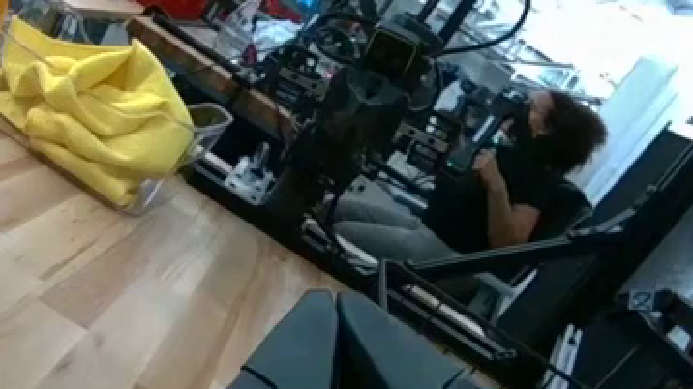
Give me the depth of the spot at pixel x=343, y=326. Report lengths in inches. Roughly is fine. Just the number.
=> 4
which of the spot at pixel x=602, y=310 and the spot at pixel x=583, y=14 does the camera see from farther away
=> spot at pixel x=583, y=14
Which is further into the scene, the spot at pixel x=196, y=324 or the spot at pixel x=349, y=107?
=> spot at pixel x=349, y=107
Measure how far the spot at pixel x=602, y=310 and the spot at pixel x=107, y=279 are from each other. Report lengths in inches. Roughly is fine. Just the number.
=> 24
depth check: the spot at pixel x=107, y=279 beyond the spot at pixel x=579, y=41?
=> No.
Tell me the distance between the spot at pixel x=196, y=324 and the spot at pixel x=343, y=326. Report lengths in inches. Roughly is fine. Just the number.
=> 17
Please compute the straight-line distance between the spot at pixel x=579, y=41 and the spot at pixel x=349, y=107. Report lengths in inches. Roughly is fine. Just the number.
=> 203
